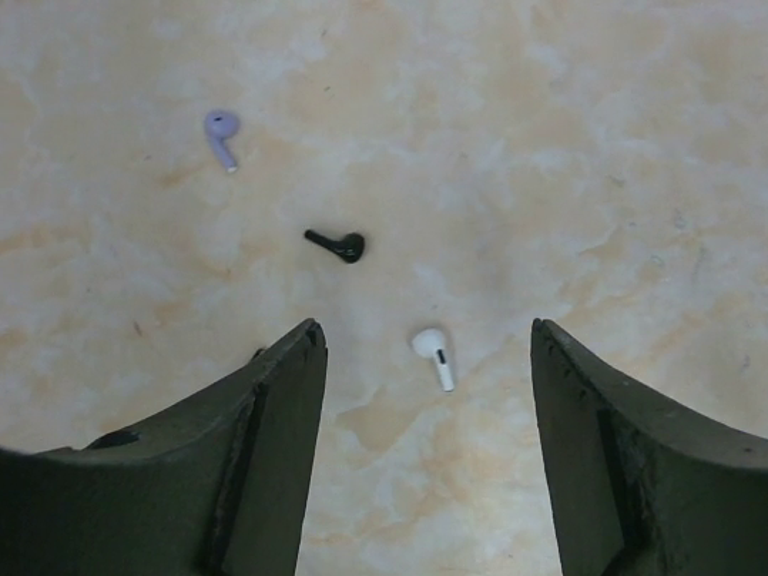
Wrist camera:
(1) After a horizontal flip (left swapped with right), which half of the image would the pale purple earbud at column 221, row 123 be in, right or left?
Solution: right
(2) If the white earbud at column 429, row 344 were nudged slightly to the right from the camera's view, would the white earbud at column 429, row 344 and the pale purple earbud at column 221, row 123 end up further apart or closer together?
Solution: further apart
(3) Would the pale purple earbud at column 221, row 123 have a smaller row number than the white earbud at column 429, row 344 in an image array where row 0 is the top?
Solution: yes
